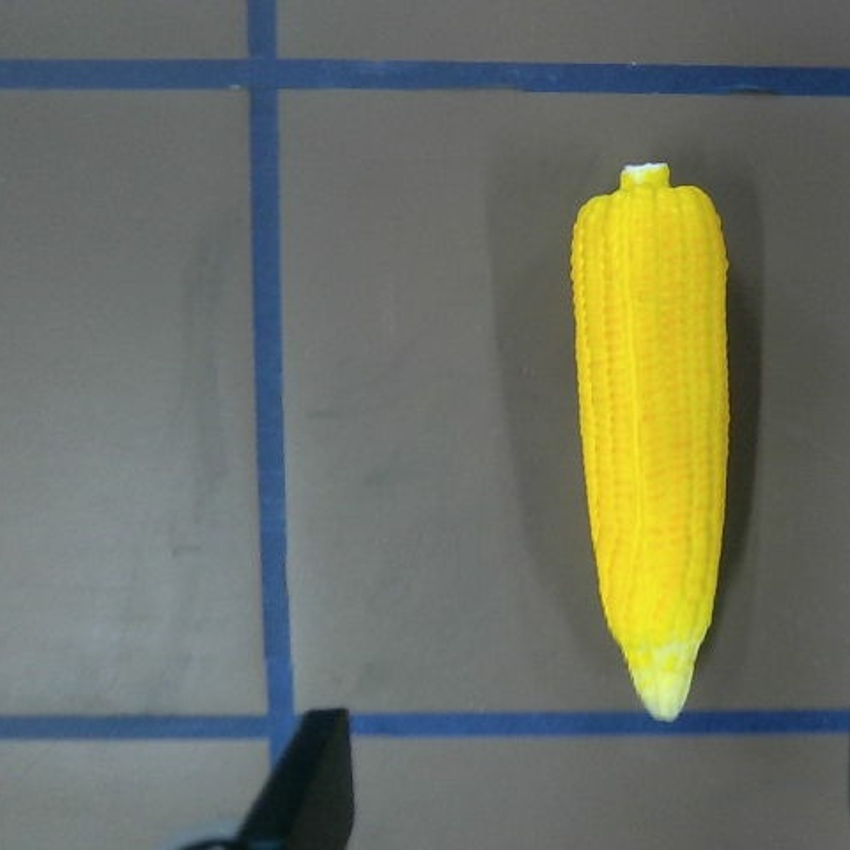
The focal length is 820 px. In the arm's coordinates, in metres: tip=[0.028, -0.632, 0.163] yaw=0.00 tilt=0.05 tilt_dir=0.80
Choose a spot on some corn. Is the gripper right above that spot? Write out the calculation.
Corn: at (647, 248)
Where the gripper would land: (555, 556)
Error right in the image ~ 0.027 m
Error up in the image ~ 0.106 m
Image right, in the arm's axes = (cos(yaw), sin(yaw)) = (cos(0.00), sin(0.00)) = (1.000, 0.000)
Image up, in the arm's axes = (-sin(yaw), cos(yaw)) = (0.000, 1.000)
Move = error right * image right + error up * image up = 0.027 * (1.000, 0.000) + 0.106 * (0.000, 1.000) = (0.027, 0.106) m
Goal = tip + move = (0.028, -0.632) + (0.027, 0.106) = (0.055, -0.526) m
Length of the move = sqrt(0.027**2 + 0.106**2) = 0.109 m
Lined up (within 0.02 m)? 0.109 >= 0.02, so no
